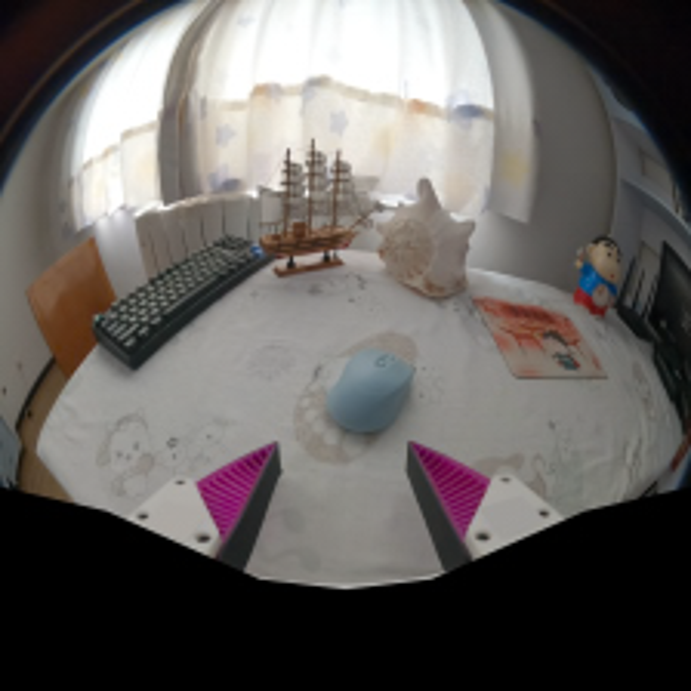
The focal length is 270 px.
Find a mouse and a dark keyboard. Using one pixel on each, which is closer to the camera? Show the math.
Mouse: at (371, 387), depth ≈ 22.2 cm
Dark keyboard: at (134, 328), depth ≈ 25.5 cm
Compare the depths: 22.2 < 25.5
Closer: mouse
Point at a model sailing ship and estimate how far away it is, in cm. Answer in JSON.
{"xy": [303, 220], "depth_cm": 40.8}
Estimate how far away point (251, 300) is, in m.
0.382
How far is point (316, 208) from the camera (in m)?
0.405
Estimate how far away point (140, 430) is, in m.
0.191
